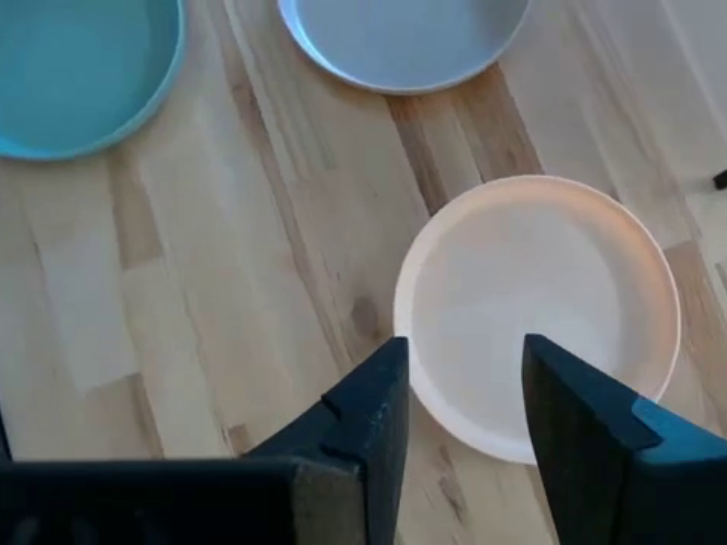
### How far left/right, up/down and in/out from the fingertips is the teal plate near column 55, row 68 (inches)? Return JSON. Use signs: + is right and up and forward.
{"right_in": -11.0, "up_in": 2.8, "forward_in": 11.4}

### What's the spacing between the jaw tips and the pale peach plate near column 536, row 259 (inches)? Return JSON.
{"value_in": 9.6}

